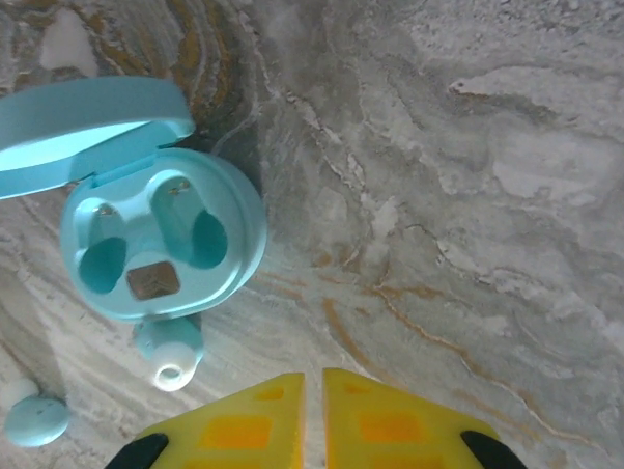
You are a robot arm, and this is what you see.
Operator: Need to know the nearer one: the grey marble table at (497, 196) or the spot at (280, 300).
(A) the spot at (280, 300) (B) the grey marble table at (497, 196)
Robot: (B) the grey marble table at (497, 196)
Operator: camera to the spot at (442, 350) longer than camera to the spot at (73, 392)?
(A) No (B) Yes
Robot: (A) No
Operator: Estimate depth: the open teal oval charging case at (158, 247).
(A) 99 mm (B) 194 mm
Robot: (A) 99 mm
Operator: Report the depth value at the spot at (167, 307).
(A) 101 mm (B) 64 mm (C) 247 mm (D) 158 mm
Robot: (A) 101 mm
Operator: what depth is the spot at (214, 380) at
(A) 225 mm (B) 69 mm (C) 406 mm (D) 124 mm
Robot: (D) 124 mm
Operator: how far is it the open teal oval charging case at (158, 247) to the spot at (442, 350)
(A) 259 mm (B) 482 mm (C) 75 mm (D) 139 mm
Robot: (C) 75 mm
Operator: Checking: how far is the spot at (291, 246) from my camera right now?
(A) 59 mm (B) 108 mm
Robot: (B) 108 mm
